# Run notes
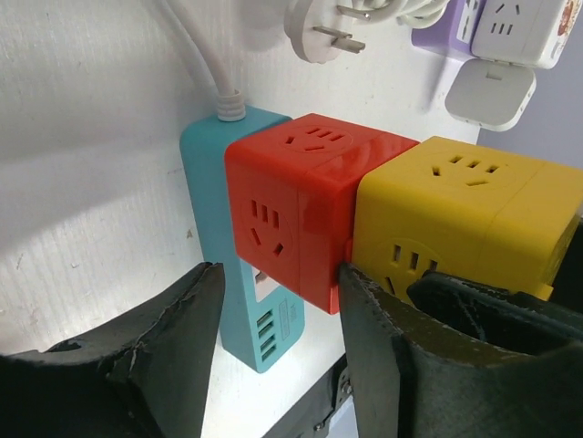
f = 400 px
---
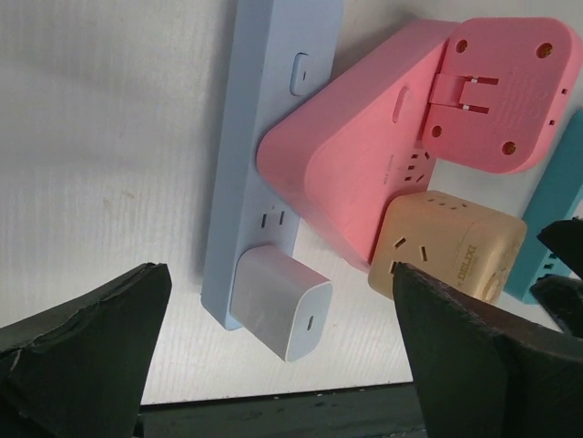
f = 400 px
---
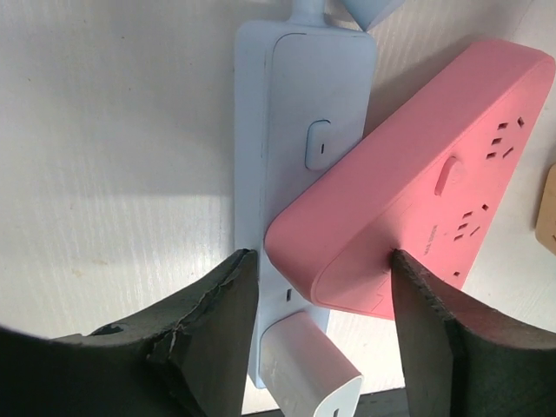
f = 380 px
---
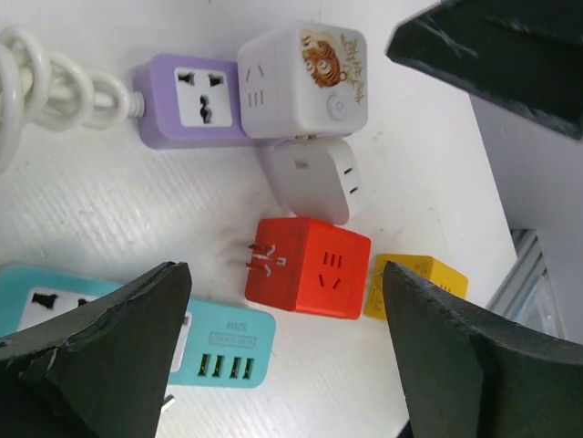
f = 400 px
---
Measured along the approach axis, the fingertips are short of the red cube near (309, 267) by 0.053 metres.
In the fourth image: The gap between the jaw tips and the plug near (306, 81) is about 0.106 metres.
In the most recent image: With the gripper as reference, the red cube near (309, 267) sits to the right.
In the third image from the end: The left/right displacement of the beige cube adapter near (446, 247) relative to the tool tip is 0.080 metres right.
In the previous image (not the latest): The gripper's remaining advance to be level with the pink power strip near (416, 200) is 0.007 metres.
